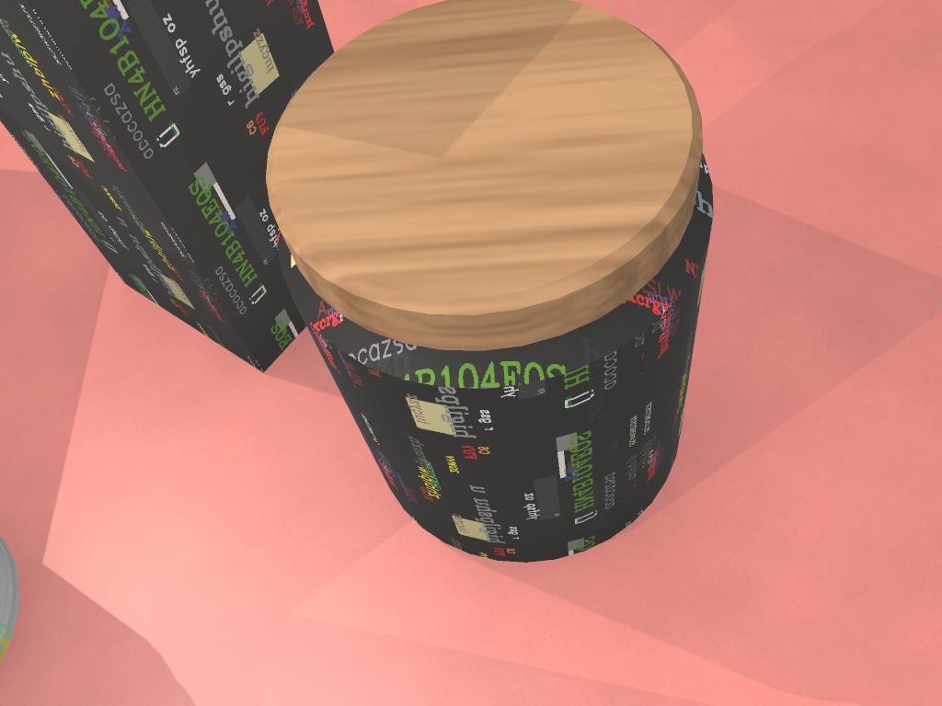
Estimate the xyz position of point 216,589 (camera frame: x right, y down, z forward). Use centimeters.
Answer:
(-7.2, 6.7, 25.0)

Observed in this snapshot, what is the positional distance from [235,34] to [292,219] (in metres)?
0.08

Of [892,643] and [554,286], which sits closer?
[554,286]

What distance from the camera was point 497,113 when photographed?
167 millimetres

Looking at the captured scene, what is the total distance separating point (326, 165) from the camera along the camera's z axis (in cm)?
16.5

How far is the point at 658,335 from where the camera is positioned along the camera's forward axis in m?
0.17

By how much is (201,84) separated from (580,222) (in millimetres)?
112

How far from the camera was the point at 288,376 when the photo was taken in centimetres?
28.6

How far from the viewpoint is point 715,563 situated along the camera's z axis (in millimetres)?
236

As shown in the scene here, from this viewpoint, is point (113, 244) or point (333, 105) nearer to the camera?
point (333, 105)

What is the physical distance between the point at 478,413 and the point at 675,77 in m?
0.07

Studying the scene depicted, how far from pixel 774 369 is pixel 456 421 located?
0.13 metres

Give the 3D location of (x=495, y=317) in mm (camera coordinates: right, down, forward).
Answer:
(4, -6, 146)

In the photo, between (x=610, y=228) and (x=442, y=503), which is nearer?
(x=610, y=228)

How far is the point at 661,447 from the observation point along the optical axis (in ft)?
0.71

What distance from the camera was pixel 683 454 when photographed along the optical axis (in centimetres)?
25.4

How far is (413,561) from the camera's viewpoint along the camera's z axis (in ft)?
0.81
